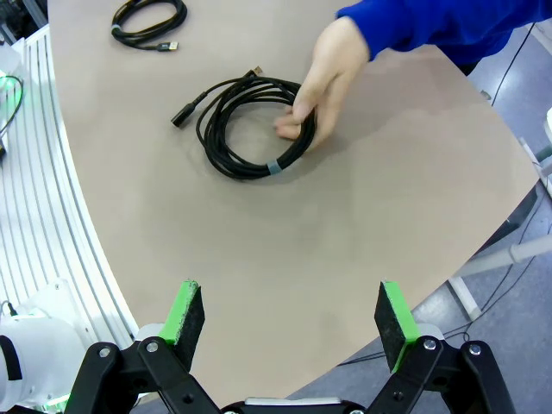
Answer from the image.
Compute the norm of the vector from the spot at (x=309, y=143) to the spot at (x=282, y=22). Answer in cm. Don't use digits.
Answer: Twenty-five centimetres
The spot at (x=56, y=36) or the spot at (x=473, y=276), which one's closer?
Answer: The spot at (x=56, y=36)
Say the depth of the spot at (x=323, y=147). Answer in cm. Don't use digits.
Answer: Thirty-seven centimetres
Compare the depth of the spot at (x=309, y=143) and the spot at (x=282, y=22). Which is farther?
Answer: The spot at (x=282, y=22)
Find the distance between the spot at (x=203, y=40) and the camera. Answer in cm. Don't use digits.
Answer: Forty-three centimetres
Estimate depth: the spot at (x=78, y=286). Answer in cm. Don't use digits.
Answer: Forty-five centimetres
